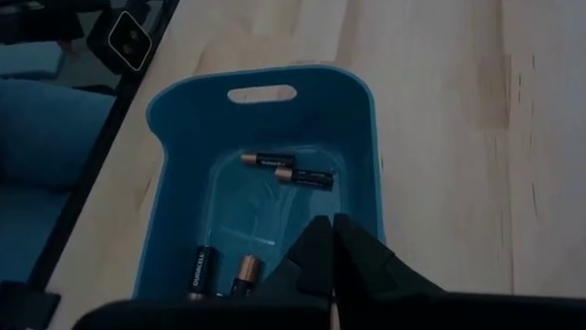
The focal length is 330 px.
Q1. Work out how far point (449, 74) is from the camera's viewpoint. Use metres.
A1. Roughly 0.273 meters.

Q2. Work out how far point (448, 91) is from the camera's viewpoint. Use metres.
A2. Roughly 0.266 meters.

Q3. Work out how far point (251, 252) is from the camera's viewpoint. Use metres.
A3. Roughly 0.239 meters.

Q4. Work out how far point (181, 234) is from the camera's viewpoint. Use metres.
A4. Roughly 0.233 meters.

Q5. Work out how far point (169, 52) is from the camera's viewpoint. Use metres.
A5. Roughly 0.348 meters.

